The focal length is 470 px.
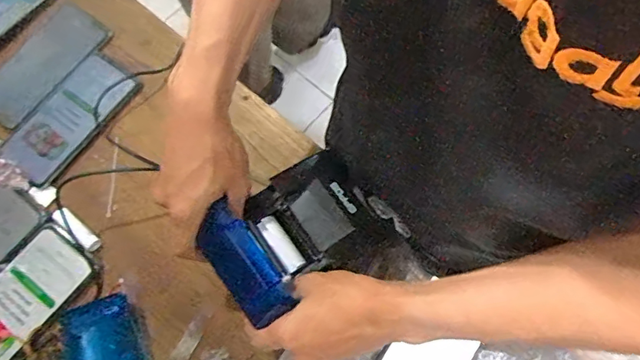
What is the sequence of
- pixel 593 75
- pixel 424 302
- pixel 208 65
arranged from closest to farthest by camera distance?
pixel 593 75 < pixel 424 302 < pixel 208 65

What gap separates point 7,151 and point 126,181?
134mm

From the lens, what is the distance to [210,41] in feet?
1.197

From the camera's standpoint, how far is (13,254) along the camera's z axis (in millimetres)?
517

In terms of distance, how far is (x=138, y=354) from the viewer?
1.590 ft

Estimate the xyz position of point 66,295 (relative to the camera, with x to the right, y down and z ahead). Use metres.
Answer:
(-0.261, 0.121, 0.503)

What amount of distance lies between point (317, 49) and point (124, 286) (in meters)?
0.997

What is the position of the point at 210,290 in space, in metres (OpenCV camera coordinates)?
(-0.114, 0.117, 0.502)

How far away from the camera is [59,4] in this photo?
0.617m

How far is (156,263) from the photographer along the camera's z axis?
516mm

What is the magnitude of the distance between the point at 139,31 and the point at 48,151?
18.1 centimetres

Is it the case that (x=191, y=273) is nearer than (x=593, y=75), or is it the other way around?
(x=593, y=75)

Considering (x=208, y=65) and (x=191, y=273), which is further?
(x=191, y=273)

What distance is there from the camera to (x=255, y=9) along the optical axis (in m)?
0.371

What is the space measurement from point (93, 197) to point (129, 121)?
9.7cm

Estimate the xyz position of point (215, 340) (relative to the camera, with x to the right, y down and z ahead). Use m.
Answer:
(-0.106, 0.165, 0.483)

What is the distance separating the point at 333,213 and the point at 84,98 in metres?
0.335

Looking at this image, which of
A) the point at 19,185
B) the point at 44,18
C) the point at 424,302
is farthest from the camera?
the point at 44,18

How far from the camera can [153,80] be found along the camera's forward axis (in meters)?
0.571

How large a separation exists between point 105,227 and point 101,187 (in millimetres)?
44

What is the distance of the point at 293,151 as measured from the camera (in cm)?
55.3

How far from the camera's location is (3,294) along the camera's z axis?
0.507 m
